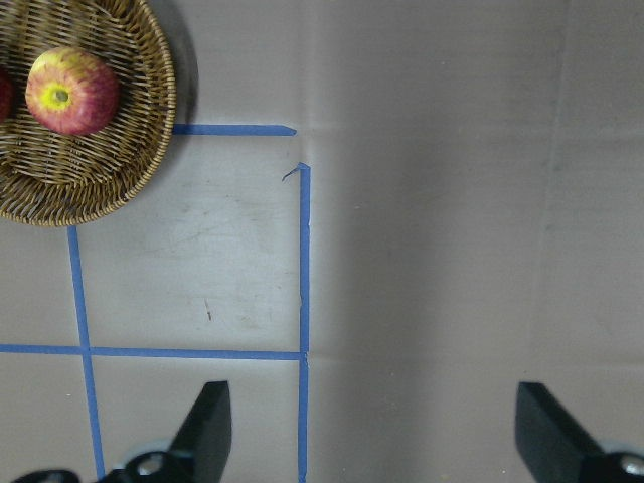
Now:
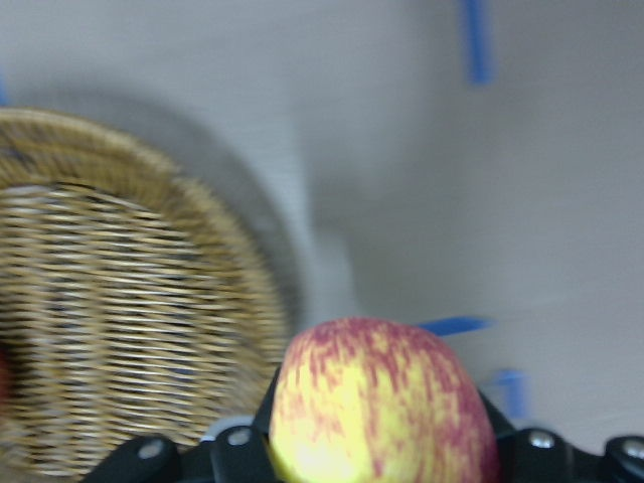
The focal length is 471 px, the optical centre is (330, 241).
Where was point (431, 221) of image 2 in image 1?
[233, 53]
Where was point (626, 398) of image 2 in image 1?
[320, 193]
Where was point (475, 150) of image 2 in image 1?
[264, 19]
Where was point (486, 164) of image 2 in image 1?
[268, 29]
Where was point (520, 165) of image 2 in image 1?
[286, 36]
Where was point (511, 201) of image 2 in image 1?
[278, 55]
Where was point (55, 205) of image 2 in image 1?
out of view
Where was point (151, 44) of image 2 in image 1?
out of view
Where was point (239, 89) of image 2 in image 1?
out of view
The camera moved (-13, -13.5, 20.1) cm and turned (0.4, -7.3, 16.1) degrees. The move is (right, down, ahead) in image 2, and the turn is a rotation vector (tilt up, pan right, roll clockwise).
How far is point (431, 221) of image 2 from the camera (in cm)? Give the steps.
Match in image 1: (233, 53)
Lens distortion: small
Without the rotation = (233, 53) rotated by (-0.4, 7.3, -16.1) degrees = (247, 86)
Parallax in x = 247 - 431 = -184 px
Pixels from centre = 247 - 330 = -83 px
Depth = (focal length * move right - pixels from centre * move ahead) / parallax = (471 * (-13) - (-83) * 20.1) / (-184) = (-6123 - (-1668.3)) / (-184) = -4454.7 / (-184) = 24.2 cm
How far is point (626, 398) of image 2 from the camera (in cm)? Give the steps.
Match in image 1: (320, 193)
Lens distortion: small
Without the rotation = (320, 193) rotated by (-0.4, 7.3, -16.1) degrees = (367, 192)
Parallax in x = 367 - 626 = -259 px
Pixels from centre = 367 - 330 = 37 px
Depth = (focal length * move right - pixels from centre * move ahead) / parallax = (471 * (-13) - 37 * 20.1) / (-259) = (-6123 - 743.7) / (-259) = -6866.7 / (-259) = 26.5 cm
